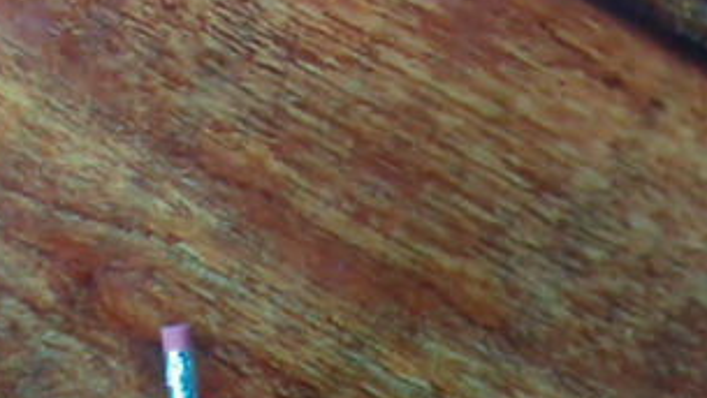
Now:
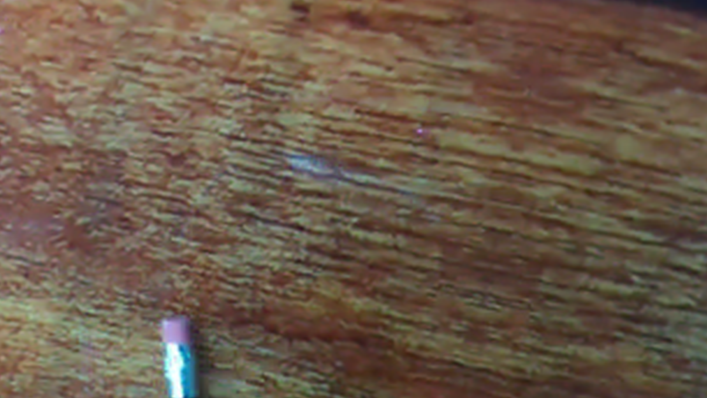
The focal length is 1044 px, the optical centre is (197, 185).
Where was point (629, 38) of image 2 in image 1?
[553, 19]
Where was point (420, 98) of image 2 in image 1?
[377, 18]
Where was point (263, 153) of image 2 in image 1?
[238, 24]
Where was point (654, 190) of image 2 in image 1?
[535, 145]
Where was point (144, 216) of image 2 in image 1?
[128, 44]
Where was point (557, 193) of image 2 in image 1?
[458, 123]
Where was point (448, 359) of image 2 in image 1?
[330, 230]
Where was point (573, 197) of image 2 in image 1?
[470, 131]
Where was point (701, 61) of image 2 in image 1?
[604, 54]
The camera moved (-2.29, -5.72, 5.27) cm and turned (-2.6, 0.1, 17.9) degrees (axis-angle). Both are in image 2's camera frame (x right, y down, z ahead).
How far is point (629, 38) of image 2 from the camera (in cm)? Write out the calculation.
Match in image 1: (553, 19)
Lens distortion: small
Without the rotation = (553, 19) rotated by (2.6, -0.1, -17.9) degrees = (478, -132)
Shift in y = -132 - 38 = -170 px
Pixels from centre = -132 - 185 = -317 px
Depth = (focal length · move down - pixels from centre · move ahead) / shift = (1044 · (-5.72) - (-317) · 5.27) / (-170) = (-5971.68 - (-1670.59)) / (-170) = -4301.09 / (-170) = 25.3 cm
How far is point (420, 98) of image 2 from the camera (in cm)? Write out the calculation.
Match in image 1: (377, 18)
Lens distortion: small
Without the rotation = (377, 18) rotated by (2.6, -0.1, -17.9) degrees = (309, -78)
Shift in y = -78 - 98 = -176 px
Pixels from centre = -78 - 185 = -263 px
Depth = (focal length · move down - pixels from centre · move ahead) / shift = (1044 · (-5.72) - (-263) · 5.27) / (-176) = (-5971.68 - (-1386.01)) / (-176) = -4585.67 / (-176) = 26.1 cm
